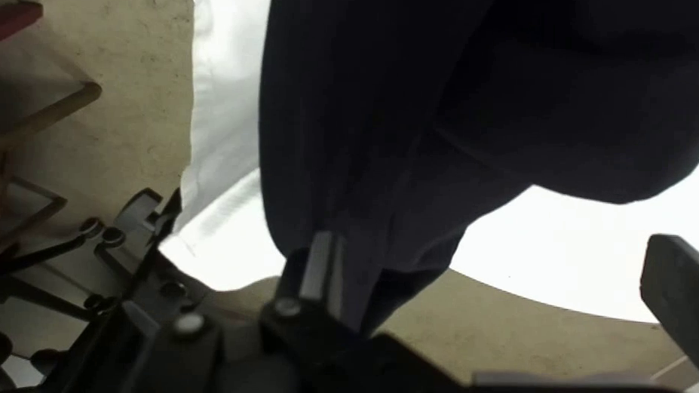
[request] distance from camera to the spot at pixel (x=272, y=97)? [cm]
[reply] 20.1 cm
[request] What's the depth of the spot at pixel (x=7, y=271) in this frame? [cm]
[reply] 196.9 cm
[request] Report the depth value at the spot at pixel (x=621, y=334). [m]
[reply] 1.606 m
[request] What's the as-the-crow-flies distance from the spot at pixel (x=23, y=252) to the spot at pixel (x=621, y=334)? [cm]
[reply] 201.2 cm
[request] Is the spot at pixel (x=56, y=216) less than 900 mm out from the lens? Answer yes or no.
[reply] no
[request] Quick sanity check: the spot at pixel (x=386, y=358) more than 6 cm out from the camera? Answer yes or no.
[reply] yes
